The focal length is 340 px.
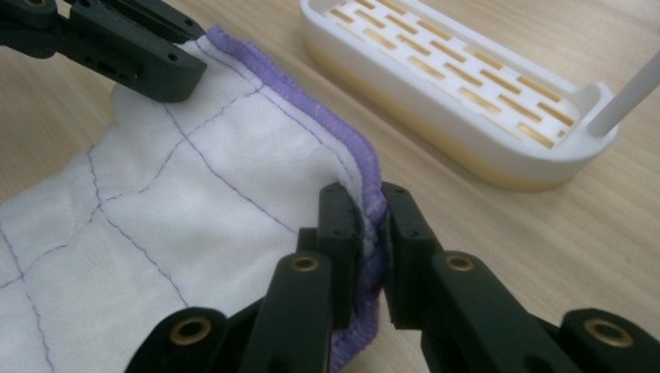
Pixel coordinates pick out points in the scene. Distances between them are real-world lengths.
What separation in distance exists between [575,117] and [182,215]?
17.1 centimetres

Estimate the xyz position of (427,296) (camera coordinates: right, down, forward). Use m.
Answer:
(0.021, 0.023, 0.073)

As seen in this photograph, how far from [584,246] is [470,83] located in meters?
0.088

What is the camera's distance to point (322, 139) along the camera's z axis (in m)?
0.100

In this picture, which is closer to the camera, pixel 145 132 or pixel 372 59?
pixel 145 132

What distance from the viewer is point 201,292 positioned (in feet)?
0.347

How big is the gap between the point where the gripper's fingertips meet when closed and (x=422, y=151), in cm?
6.6

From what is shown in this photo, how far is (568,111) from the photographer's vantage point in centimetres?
15.6

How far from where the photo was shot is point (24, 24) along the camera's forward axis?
0.311 ft

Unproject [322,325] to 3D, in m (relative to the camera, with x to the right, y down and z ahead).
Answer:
(-0.001, 0.022, 0.053)

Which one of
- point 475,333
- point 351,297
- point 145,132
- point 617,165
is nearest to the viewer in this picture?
point 475,333

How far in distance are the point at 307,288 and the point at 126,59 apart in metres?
0.085

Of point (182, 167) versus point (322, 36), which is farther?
point (322, 36)

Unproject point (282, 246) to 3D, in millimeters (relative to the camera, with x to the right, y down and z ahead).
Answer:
(-14, 18, 103)

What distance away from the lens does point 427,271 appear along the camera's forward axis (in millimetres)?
70

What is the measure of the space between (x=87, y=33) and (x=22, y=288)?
0.086m

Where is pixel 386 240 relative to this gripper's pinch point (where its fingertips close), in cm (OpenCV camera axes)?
(0.6, 0.5, -2.7)

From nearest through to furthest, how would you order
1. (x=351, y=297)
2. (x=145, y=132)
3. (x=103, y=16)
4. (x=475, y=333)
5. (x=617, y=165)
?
1. (x=475, y=333)
2. (x=351, y=297)
3. (x=103, y=16)
4. (x=145, y=132)
5. (x=617, y=165)

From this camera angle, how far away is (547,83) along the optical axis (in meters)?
0.162

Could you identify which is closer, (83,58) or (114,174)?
(83,58)

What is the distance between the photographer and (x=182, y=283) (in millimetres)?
108

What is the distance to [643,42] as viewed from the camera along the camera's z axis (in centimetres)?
19.4

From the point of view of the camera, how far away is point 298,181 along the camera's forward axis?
10.0 cm

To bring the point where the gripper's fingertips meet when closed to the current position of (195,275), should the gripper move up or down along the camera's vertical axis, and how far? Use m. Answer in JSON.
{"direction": "down", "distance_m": 0.020}

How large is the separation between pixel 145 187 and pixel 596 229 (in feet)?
0.598

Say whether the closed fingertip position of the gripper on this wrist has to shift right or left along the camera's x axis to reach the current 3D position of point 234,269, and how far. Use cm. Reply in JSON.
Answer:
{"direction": "left", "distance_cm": 3.9}

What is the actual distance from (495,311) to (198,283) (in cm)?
8.7
